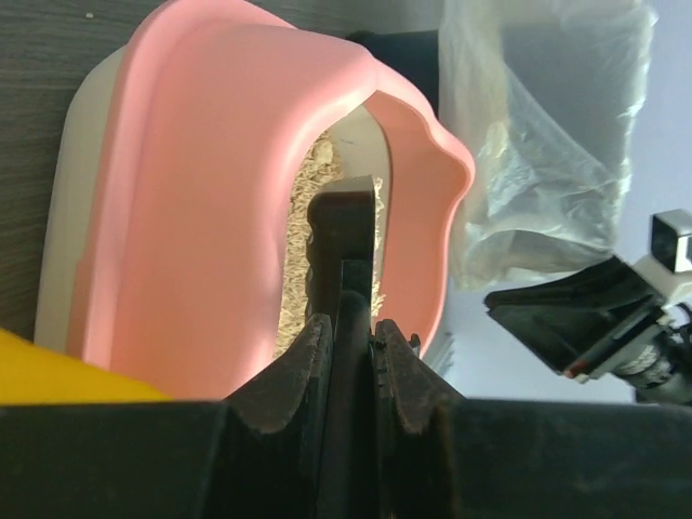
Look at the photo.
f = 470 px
Input: Camera distance of pixel (253,229)?
Output: Roughly 17.5 cm.
Input: Can you see whether pixel (665,132) or pixel (351,74) is farther from the camera?
Output: Farther: pixel (665,132)
Input: If you stretched a string from pixel (315,74) straight to pixel (665,132), how long would it be?
Output: The distance is about 76.2 cm.
Input: How far from the camera would you say pixel (177,315) is?
Output: That's 18.4 cm.
